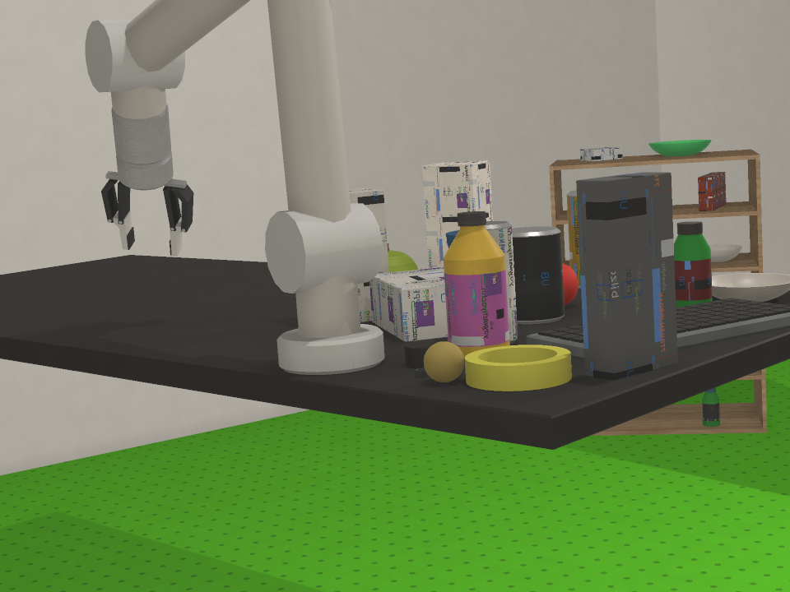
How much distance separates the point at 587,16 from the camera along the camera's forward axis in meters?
4.685

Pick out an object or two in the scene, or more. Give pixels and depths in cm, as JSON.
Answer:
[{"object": "can", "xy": [538, 275], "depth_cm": 156.9}, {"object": "box", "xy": [627, 274], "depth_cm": 124.8}]

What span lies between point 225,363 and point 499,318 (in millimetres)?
309

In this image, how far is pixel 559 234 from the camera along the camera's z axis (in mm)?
1583

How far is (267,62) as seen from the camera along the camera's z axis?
13.086ft

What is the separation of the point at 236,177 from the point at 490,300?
267.0 centimetres

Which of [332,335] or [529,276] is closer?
[332,335]

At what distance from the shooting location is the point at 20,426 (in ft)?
11.988

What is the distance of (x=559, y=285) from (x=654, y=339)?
31.8 centimetres

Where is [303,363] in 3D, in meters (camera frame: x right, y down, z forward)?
(-0.094, 0.070, 1.366)

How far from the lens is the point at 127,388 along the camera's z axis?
3.822 metres

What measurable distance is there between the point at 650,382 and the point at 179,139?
9.195 ft

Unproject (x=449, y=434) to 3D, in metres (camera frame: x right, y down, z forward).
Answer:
(0.155, 0.392, 3.753)

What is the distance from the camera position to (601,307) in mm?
1247

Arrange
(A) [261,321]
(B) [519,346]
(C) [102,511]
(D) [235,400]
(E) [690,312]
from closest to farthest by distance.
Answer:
(B) [519,346]
(E) [690,312]
(A) [261,321]
(C) [102,511]
(D) [235,400]

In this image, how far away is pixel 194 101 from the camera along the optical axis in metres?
3.865

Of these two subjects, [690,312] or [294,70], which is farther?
[690,312]

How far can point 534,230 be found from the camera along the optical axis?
158.2 cm
